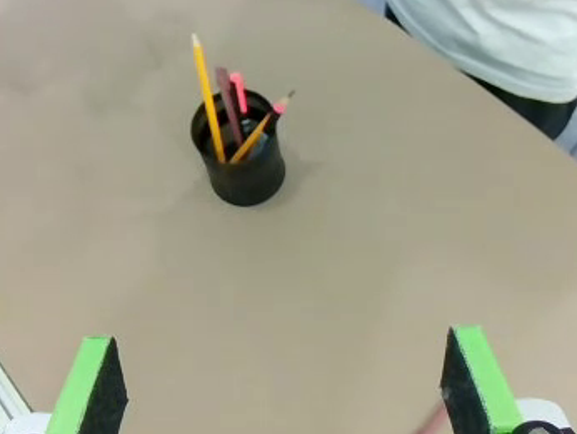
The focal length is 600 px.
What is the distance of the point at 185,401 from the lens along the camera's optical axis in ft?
1.850

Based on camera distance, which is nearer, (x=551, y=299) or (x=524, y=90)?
(x=551, y=299)

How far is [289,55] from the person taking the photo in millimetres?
708

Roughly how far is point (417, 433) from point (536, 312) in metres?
0.166

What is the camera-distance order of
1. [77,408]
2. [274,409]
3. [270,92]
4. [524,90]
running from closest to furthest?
[77,408]
[274,409]
[270,92]
[524,90]

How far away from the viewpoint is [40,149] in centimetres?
68.8

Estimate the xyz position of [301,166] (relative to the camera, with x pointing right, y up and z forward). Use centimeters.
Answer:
(1.4, 5.5, 65.0)

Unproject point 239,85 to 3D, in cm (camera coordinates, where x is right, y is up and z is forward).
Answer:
(-4.7, 12.5, 56.8)

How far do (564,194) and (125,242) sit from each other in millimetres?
475

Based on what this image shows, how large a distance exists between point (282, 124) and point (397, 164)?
13.6 centimetres

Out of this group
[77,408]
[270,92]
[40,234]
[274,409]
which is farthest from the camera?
[270,92]

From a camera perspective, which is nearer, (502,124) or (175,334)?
(175,334)

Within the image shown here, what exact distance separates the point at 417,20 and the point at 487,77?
12.7 centimetres

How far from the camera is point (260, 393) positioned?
22.10 inches

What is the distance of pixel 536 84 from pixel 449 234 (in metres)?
0.307

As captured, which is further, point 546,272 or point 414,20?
point 414,20

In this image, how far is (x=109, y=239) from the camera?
0.636m

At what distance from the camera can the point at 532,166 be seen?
0.625 m

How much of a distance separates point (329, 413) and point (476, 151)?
31.7 cm

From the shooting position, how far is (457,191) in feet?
2.042

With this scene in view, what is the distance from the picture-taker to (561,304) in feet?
1.853

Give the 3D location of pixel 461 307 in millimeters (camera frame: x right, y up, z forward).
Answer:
(169, -90, 575)

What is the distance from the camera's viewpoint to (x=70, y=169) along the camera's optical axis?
0.674m
